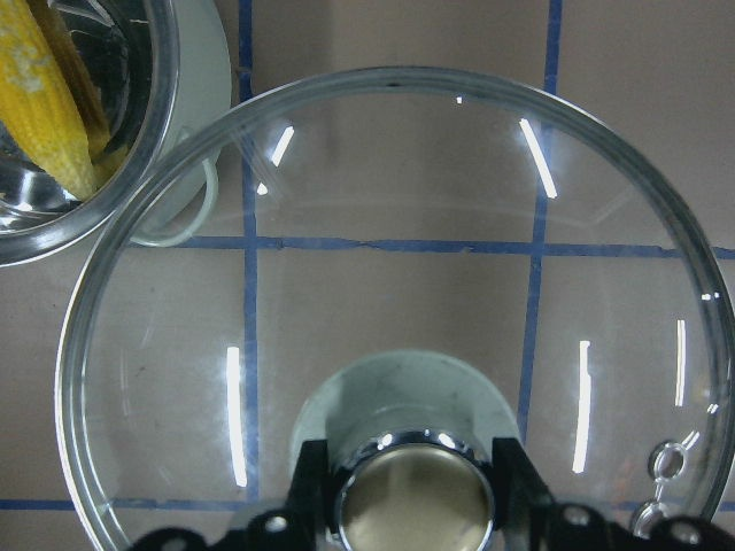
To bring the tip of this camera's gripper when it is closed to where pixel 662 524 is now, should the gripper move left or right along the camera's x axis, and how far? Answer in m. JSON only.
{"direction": "right", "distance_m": 0.046}

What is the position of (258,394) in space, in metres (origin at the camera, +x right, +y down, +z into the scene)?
(-0.095, 0.102, 0.457)

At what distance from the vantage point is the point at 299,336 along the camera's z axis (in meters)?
0.448

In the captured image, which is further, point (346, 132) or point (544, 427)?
point (544, 427)

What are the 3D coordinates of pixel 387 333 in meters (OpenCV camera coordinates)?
(0.015, 0.049, 0.450)

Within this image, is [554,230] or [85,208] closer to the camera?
[85,208]

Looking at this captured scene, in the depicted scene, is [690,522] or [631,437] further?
[631,437]

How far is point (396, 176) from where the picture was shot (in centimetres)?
43.0

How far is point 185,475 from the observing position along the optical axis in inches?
18.01

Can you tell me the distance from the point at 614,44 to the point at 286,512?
0.432m

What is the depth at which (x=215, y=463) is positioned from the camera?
0.462 metres

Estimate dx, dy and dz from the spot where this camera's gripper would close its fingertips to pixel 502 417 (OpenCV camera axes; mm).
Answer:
(28, -15, 2)

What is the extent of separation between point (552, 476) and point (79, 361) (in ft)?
1.357

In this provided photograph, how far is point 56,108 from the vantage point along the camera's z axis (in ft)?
1.175

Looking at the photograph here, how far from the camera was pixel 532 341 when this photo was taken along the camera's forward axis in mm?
456

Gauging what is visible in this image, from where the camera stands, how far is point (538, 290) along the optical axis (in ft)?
1.470

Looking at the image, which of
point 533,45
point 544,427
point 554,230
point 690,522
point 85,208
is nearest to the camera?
point 690,522

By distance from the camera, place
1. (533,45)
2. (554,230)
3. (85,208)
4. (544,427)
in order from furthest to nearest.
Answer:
1. (544,427)
2. (554,230)
3. (533,45)
4. (85,208)

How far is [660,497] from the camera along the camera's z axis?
0.211 m

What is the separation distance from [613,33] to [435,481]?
40.6cm

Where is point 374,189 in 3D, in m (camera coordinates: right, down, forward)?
(0.004, -0.069, 0.432)

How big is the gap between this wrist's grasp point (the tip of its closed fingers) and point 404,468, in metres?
0.030

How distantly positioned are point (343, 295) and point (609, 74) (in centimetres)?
27.3

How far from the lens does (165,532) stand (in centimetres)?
10.4

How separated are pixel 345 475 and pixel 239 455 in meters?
0.363

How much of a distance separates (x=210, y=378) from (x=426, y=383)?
0.337m

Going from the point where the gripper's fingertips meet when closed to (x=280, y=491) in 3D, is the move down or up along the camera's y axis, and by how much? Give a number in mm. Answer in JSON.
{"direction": "down", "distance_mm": 131}
